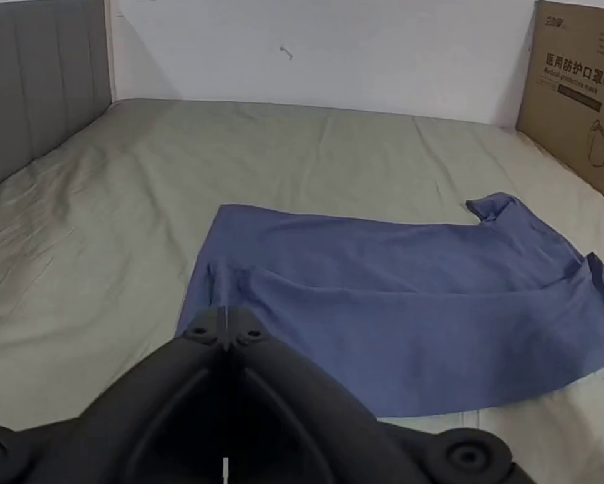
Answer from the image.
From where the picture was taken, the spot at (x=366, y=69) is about 105.8 centimeters away.
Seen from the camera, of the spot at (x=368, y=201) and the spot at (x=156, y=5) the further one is the spot at (x=156, y=5).
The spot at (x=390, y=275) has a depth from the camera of 48.1 centimeters.
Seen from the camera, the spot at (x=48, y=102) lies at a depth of 62.8 centimeters.
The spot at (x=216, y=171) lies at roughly 66.1 centimeters from the camera.
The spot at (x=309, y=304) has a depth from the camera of 42.4 centimeters.
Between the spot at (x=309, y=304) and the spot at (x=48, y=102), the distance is 73.6 centimeters.
